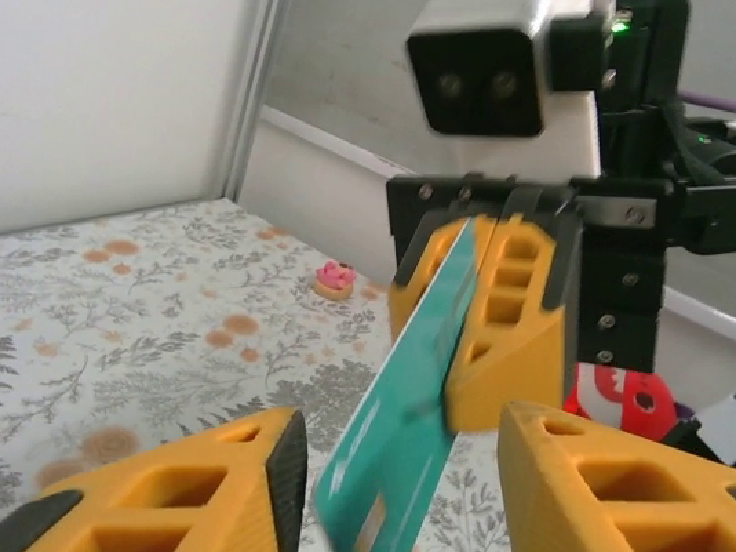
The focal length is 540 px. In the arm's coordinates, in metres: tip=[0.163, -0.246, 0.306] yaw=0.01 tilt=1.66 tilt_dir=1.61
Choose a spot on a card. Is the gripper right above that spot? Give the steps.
Card: pixel (403, 429)
Spot straight below the gripper: (380, 484)
Error right in the image ≈ 0.004 m
Error up in the image ≈ 0.016 m
Image right, in the arm's axes = (cos(yaw), sin(yaw)) = (cos(0.01), sin(0.01)) = (1.000, 0.010)
Image up, in the arm's axes = (-sin(yaw), cos(yaw)) = (-0.010, 1.000)
Move = error right × image right + error up × image up = 0.004 × (1.000, 0.010) + 0.016 × (-0.010, 1.000) = (0.004, 0.016) m
Goal = tip + move = (0.163, -0.246) + (0.004, 0.016) = (0.167, -0.230) m
Distance to move = √(0.004² + 0.016²) = 0.016 m
Lined up (within 0.02 m)? 0.016 < 0.02, so yes
